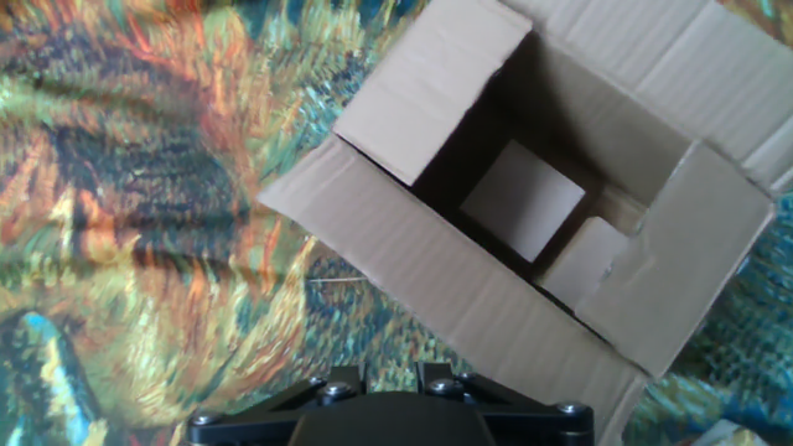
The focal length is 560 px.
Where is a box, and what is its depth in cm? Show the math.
Pixel: (477, 84)
Edge pixels: (369, 78), (702, 315)
Size in the image = √((702 - 369)² + (315 - 78)²) = 409 px
True size ≈ 20.3 cm
Distance from the camera = focal length · true size / size in the image = 560 · 20.3 / 409 = 27.8 cm
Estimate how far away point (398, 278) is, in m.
0.279
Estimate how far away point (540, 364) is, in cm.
27.4
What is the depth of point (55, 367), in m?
0.440
